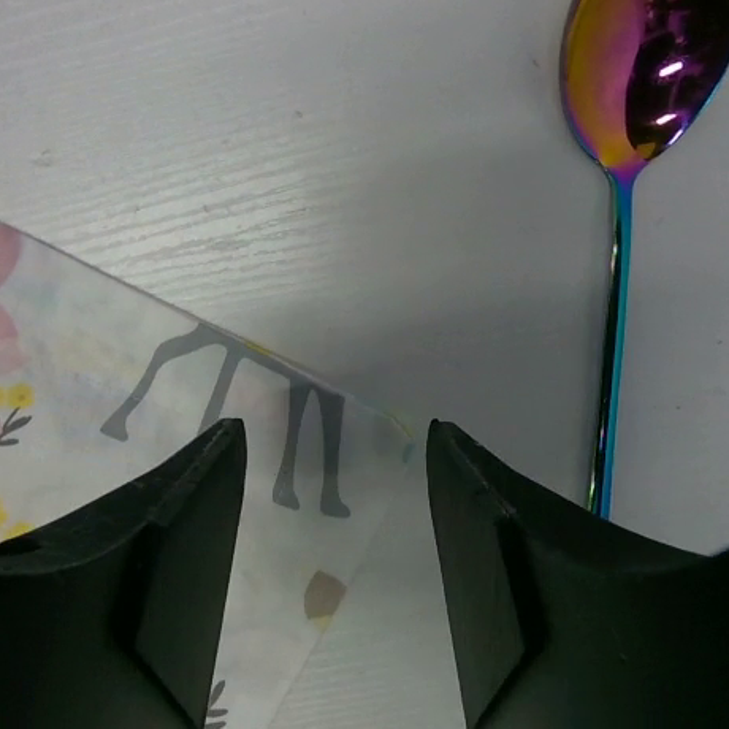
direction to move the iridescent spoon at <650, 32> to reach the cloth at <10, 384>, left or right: left
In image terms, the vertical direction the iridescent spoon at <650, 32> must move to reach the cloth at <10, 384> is down.
